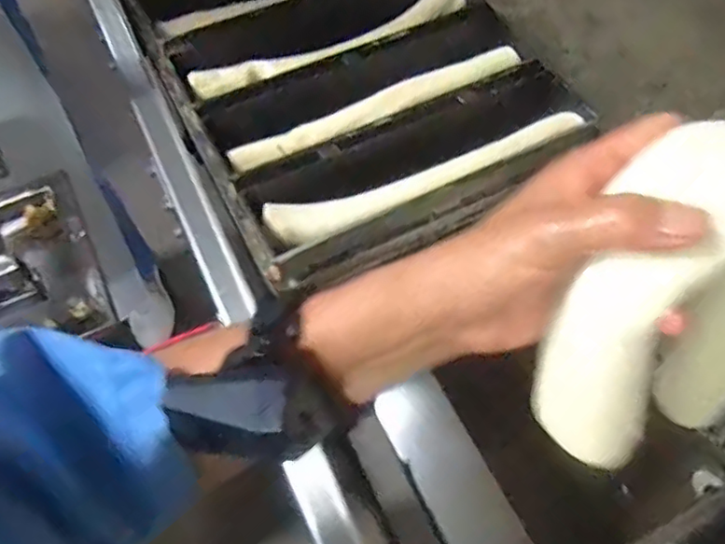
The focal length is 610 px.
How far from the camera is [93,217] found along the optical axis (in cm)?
107.5

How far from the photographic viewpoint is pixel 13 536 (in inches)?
9.11

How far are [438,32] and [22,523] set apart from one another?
0.679m

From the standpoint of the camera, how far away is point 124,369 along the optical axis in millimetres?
265

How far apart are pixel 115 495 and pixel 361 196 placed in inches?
16.02

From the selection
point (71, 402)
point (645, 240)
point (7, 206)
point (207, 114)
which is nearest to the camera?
point (645, 240)

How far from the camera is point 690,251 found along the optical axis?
0.662ft

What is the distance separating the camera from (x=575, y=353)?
251mm

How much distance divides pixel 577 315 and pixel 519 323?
0.081 feet

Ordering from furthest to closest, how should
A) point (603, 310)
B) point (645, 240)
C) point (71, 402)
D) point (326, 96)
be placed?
1. point (326, 96)
2. point (71, 402)
3. point (603, 310)
4. point (645, 240)

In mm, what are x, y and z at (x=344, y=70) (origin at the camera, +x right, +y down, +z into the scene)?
(-19, -232, 712)

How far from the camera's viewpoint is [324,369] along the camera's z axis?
0.272 metres

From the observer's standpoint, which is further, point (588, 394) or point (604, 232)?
point (588, 394)

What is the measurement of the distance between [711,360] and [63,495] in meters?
0.375

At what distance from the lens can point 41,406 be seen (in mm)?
248

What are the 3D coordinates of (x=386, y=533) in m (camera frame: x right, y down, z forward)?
(0.022, 0.230, 0.530)

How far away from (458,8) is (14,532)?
27.85 inches

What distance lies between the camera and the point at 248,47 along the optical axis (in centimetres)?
74.6

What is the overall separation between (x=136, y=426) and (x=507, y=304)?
16.2 centimetres

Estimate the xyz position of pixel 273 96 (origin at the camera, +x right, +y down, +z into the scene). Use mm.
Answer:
(-95, -191, 675)

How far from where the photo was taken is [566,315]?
241mm

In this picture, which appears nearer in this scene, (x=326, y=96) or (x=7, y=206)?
(x=326, y=96)

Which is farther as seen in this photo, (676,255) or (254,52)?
(254,52)
